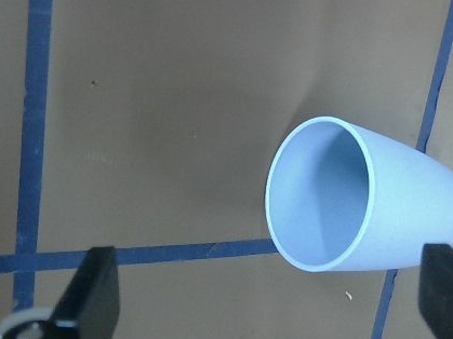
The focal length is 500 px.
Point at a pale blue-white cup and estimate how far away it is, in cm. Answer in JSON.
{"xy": [356, 200], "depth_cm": 29.6}
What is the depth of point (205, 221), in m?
0.268
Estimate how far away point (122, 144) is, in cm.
24.1
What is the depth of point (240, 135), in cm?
26.6
